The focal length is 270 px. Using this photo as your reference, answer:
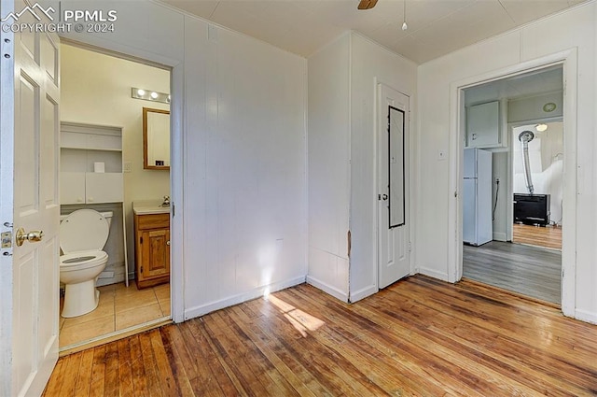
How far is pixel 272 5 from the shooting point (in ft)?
6.81

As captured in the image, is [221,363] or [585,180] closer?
[221,363]

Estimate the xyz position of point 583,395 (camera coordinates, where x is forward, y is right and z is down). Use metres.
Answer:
(1.42, 1.49, 1.03)

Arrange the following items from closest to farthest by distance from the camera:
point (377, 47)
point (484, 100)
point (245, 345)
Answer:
point (245, 345), point (377, 47), point (484, 100)

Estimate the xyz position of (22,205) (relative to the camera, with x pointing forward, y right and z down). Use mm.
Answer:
(1197, -1220, 33)

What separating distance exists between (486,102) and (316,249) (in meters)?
4.30

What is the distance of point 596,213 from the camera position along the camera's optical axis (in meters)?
2.12

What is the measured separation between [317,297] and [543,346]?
1.69m

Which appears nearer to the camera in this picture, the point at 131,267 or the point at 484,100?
the point at 131,267

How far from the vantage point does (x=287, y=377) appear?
1.57 meters

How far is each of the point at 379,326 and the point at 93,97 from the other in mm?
3566

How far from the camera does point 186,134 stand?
215 centimetres

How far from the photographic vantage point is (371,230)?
2.70m

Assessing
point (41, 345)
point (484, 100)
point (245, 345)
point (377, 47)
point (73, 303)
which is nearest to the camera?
point (41, 345)

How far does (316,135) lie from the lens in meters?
2.86

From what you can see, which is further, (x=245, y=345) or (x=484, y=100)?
(x=484, y=100)

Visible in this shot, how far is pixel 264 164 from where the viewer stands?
2.65 metres

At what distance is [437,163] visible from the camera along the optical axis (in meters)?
3.11

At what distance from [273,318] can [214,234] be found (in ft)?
2.83

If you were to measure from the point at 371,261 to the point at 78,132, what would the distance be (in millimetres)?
3293

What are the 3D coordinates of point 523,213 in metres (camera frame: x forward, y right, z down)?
(6.93, 5.77, 0.38)

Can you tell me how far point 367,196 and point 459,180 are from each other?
1176mm

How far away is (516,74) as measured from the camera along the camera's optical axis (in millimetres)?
2521
